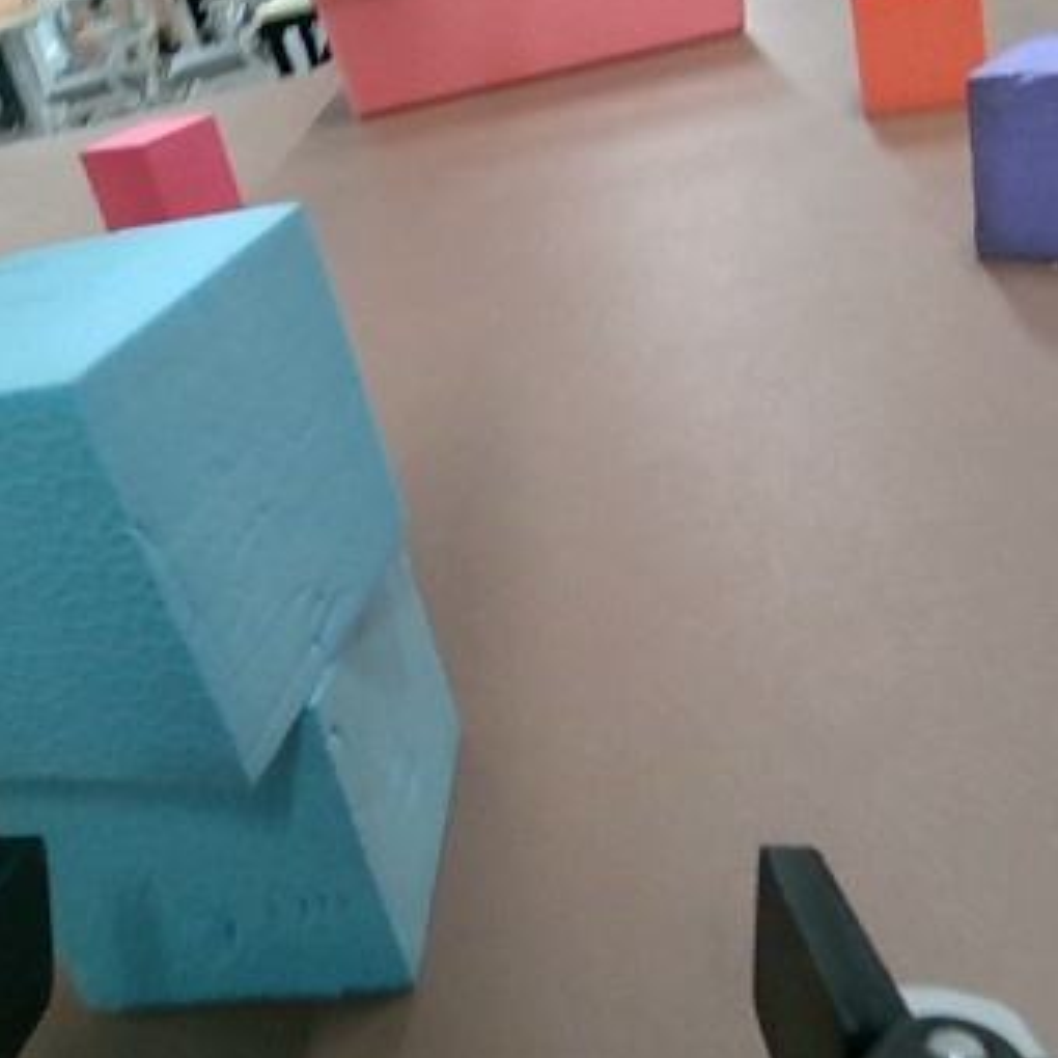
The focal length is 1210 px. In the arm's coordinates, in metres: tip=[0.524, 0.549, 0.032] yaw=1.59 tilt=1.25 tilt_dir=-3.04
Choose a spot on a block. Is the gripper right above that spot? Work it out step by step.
Block: pixel (82, 505)
Where the gripper would land: (480, 1048)
Error right in the picture ≈ -0.022 m
Error up in the picture ≈ -0.001 m
Picture right, in the arm's axes = (cos(yaw), sin(yaw)) = (cos(1.59), sin(1.59)) = (-0.019, 1.000)
Picture up, in the arm's axes = (-sin(yaw), cos(yaw)) = (-1.000, -0.019)
Move = error right × picture right + error up × picture up = -0.022 × (-0.019, 1.000) + (-0.001) × (-1.000, -0.019) = (0.001, -0.022) m
Goal = tip + move = (0.524, 0.549) + (0.001, -0.022) = (0.525, 0.527) m
Distance to move = √(0.001² + (-0.022)²) = 0.022 m
Lined up (within 0.02 m)? 0.022 ≥ 0.02, so no
